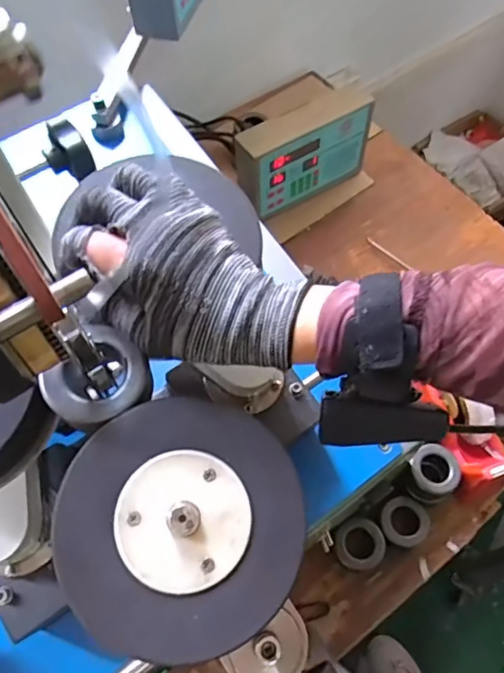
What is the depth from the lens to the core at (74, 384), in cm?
30.1
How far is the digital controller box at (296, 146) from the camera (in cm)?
85.9
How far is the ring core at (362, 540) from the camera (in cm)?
64.0
